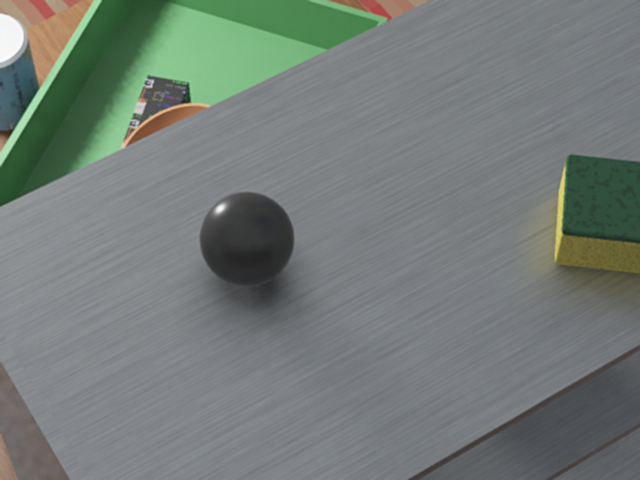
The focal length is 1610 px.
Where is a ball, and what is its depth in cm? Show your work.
Pixel: (247, 239)
Endpoints: (205, 218), (288, 259)
Apparent size = √((288 - 205)² + (259 - 218)²) = 93 px
True size ≈ 5.5 cm
Depth = focal length · true size / apparent size = 1610 · 5.5 / 93 = 95.2 cm
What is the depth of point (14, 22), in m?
1.653
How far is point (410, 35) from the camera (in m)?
1.085
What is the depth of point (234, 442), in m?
0.919
